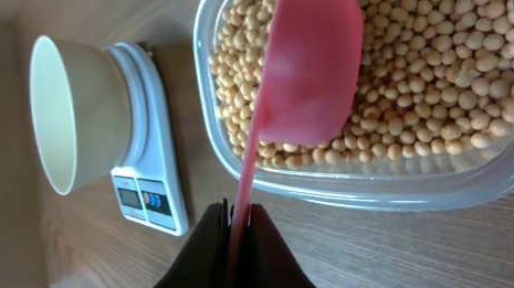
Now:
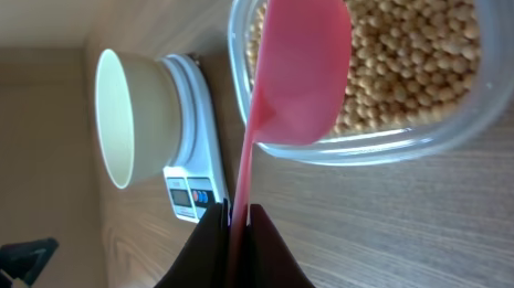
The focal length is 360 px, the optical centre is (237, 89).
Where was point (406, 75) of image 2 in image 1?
[402, 104]
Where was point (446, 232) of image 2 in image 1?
[424, 260]
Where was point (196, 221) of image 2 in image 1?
[148, 223]
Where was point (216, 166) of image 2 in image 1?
[170, 168]
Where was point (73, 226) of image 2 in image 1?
[7, 218]
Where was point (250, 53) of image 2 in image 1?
[218, 61]
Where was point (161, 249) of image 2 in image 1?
[108, 247]
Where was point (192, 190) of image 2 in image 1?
[143, 192]
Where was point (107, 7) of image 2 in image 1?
out of view
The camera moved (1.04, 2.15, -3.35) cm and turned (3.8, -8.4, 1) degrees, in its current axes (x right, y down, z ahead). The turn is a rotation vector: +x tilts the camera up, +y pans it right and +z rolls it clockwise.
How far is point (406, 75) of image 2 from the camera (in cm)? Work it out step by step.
Same point in image 1: (402, 104)
Lens distortion: small
With the camera's turn undone = (402, 104) rotated by (-3.8, 8.4, -1) degrees = (473, 127)
Parallax in x = 473 - 406 = 67 px
Pixels from centre = 473 - 237 = 236 px
Depth = (focal length * move right - pixels from centre * move ahead) / parallax = (360 * 1.04 - 236 * (-3.35)) / 67 = (374.4 - (-790.6)) / 67 = 1165 / 67 = 17.4 cm
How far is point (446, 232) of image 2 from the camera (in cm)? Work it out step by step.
Same point in image 1: (424, 260)
Lens distortion: small
With the camera's turn undone = (424, 260) rotated by (-3.8, 8.4, -1) degrees = (510, 305)
Parallax in y = 305 - 232 = 73 px
Pixels from centre = 305 - 89 = 216 px
Depth = (focal length * move down - pixels from centre * move ahead) / parallax = (360 * 2.15 - 216 * (-3.35)) / 73 = (774 - (-723.6)) / 73 = 1497.6 / 73 = 20.5 cm
